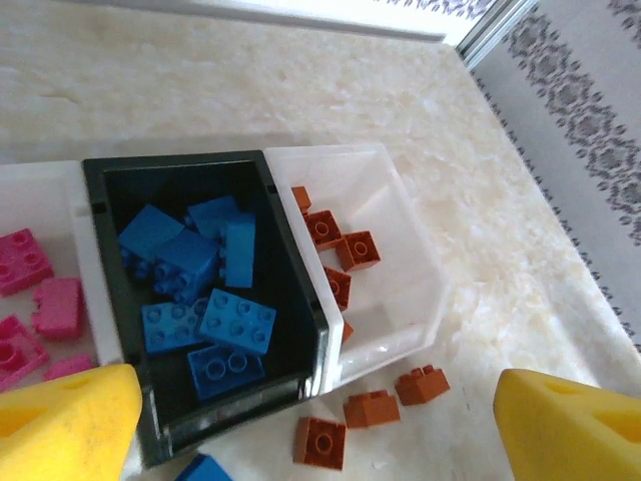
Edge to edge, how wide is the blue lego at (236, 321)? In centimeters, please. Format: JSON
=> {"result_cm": 3}
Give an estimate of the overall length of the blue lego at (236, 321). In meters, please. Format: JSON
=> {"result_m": 0.05}
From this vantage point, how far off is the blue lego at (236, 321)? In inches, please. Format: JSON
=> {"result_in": 10}
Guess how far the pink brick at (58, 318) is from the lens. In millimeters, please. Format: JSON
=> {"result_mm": 234}
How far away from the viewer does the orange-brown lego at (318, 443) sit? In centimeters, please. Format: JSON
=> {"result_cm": 28}
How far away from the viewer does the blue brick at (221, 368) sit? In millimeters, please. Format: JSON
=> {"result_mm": 272}
